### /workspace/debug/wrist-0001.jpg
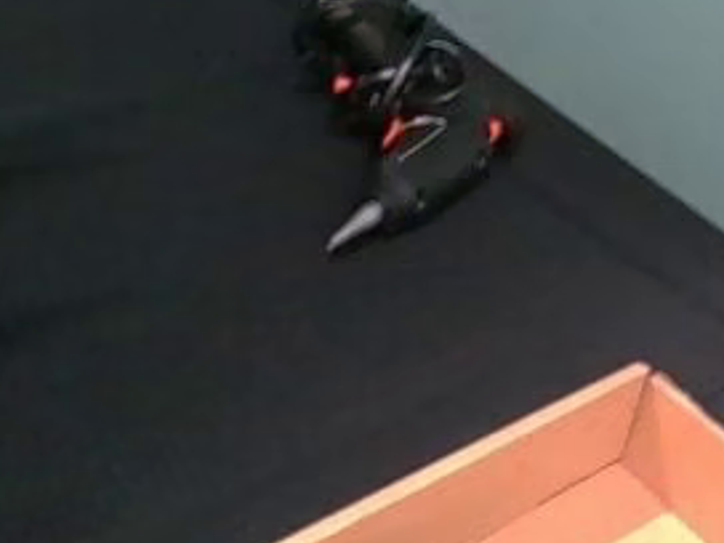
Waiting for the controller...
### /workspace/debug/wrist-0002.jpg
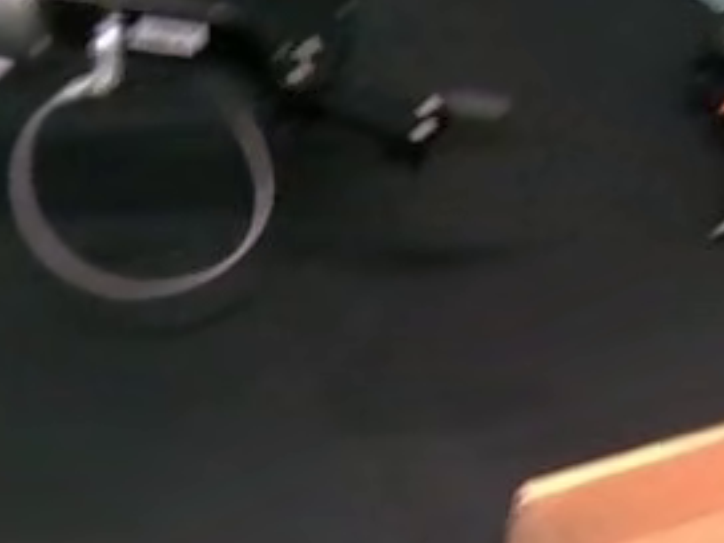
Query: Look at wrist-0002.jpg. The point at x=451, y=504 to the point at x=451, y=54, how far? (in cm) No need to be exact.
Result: 32
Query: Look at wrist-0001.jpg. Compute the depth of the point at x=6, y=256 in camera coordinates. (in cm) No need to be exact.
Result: 39
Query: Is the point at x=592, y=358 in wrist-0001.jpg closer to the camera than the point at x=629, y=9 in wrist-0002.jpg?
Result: yes
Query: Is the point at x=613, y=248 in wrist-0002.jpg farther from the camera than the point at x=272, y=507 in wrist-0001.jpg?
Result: yes
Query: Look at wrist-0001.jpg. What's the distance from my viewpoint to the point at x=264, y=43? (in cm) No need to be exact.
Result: 53
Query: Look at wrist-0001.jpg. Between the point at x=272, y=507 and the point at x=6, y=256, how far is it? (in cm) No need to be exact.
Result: 15
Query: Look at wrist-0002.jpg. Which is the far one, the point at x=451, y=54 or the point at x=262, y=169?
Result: point at x=451, y=54
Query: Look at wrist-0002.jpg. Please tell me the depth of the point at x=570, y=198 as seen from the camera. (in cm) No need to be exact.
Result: 49
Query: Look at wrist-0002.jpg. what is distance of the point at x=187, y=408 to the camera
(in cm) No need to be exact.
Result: 37
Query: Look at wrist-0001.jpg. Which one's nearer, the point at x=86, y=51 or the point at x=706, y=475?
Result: point at x=706, y=475
